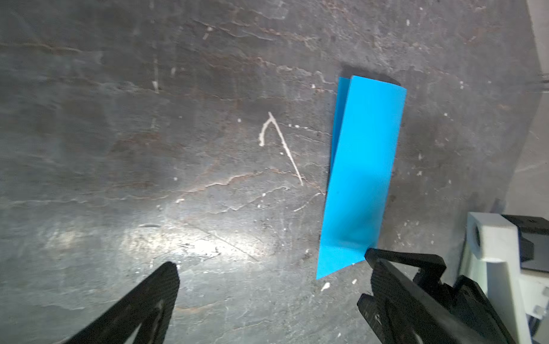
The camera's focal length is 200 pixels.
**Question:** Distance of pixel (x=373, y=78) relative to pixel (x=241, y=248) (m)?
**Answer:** 0.197 m.

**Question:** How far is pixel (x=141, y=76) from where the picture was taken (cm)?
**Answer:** 10.9 cm.

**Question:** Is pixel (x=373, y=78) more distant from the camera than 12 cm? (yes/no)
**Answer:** Yes.

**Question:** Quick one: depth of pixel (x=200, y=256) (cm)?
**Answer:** 15.3 cm.

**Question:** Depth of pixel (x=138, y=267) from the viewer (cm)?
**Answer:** 13.4 cm.

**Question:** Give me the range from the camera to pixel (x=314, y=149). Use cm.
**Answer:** 18.2 cm.

